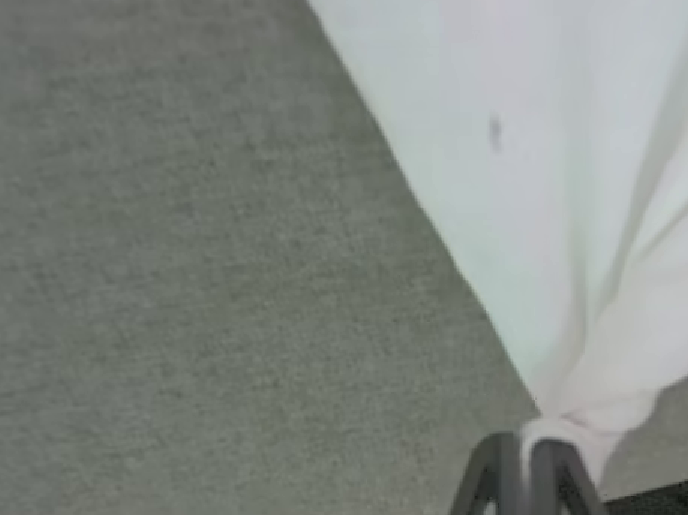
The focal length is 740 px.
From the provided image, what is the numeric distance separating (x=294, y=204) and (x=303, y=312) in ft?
0.070

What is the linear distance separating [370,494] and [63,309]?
0.230 feet

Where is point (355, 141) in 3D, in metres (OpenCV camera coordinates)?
(0.003, -0.021, 0.143)

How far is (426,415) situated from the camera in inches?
6.02

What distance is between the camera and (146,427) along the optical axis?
159mm

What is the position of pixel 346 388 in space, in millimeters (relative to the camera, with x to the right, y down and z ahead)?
(0, 27, 154)

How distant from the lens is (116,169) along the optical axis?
148mm

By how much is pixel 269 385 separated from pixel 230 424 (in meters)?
0.012

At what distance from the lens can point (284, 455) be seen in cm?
15.7

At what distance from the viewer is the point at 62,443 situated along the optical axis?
0.161m

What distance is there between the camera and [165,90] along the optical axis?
0.144 meters

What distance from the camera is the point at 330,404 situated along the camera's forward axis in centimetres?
15.4

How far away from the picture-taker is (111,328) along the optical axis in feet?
0.511

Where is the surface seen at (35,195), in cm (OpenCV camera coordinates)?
(-5.4, -1.0, 15.1)

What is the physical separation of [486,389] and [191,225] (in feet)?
0.217

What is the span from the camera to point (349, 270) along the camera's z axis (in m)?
0.150

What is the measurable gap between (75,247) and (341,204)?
0.050m
